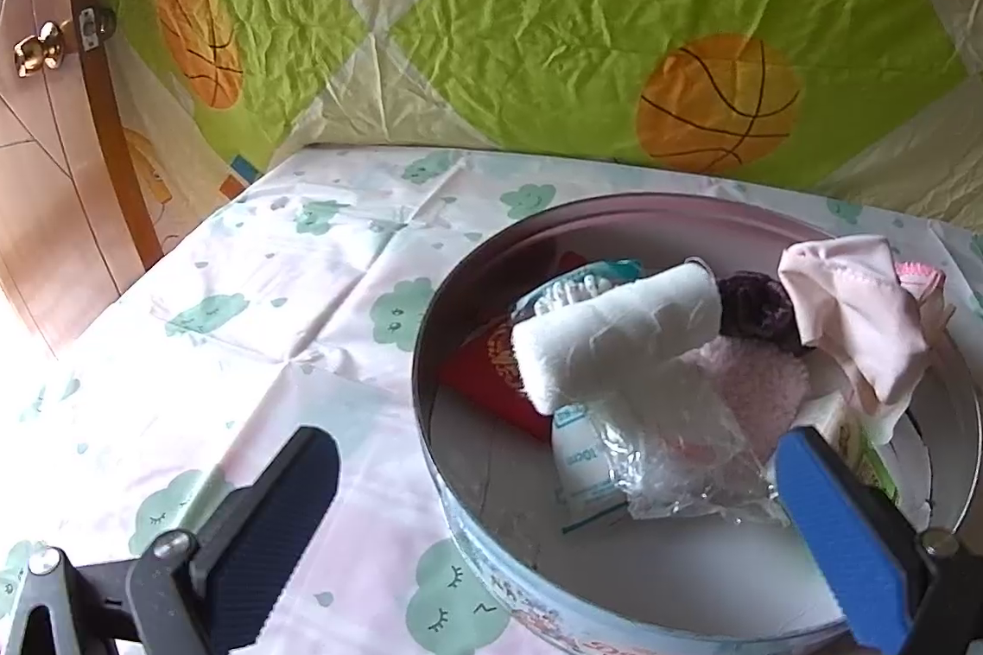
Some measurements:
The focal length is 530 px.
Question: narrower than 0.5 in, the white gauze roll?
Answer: No.

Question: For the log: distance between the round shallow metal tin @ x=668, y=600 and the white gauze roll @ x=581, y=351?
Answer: Approximately 4.4 in.

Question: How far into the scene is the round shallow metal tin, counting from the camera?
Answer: Approximately 7.1 in.

